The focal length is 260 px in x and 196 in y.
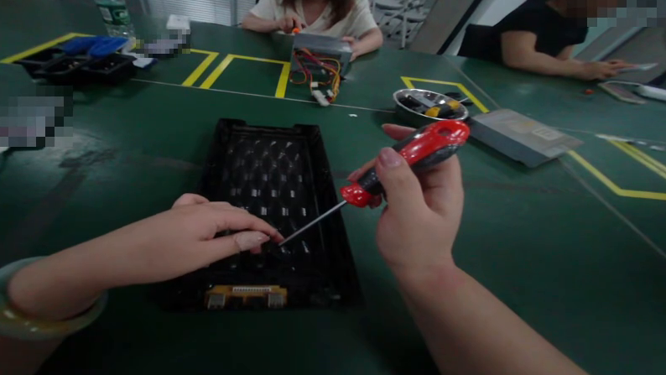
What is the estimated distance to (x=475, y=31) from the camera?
133.0 cm

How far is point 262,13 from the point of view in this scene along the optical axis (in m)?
0.907

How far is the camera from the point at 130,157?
34.7 centimetres

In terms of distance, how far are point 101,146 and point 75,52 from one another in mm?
372

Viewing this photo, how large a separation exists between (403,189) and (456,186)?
4.9 centimetres

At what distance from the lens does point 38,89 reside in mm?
395

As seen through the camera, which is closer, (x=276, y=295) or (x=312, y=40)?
(x=276, y=295)

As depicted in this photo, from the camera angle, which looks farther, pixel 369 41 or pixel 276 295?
pixel 369 41

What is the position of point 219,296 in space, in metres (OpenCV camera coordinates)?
(-0.105, 0.132, 0.239)

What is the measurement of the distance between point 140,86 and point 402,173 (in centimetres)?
62.5

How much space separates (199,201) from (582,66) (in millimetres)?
1614

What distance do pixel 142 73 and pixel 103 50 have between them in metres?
0.089

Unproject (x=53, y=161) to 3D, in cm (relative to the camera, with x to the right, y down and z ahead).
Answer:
(-40.0, -4.6, 30.8)

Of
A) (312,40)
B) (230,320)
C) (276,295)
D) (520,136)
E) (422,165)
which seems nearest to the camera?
(422,165)

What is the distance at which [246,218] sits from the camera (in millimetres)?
230

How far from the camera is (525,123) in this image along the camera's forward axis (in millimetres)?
642

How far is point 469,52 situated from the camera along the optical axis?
1.368 m

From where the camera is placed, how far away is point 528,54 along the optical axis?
1.120 metres

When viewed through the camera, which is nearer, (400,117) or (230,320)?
(230,320)

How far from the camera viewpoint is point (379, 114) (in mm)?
604

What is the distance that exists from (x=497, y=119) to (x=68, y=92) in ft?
2.917

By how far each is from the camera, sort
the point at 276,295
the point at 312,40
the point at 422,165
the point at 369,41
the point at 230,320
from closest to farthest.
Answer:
1. the point at 422,165
2. the point at 230,320
3. the point at 276,295
4. the point at 312,40
5. the point at 369,41

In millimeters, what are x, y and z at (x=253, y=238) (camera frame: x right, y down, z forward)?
(-73, 61, 237)
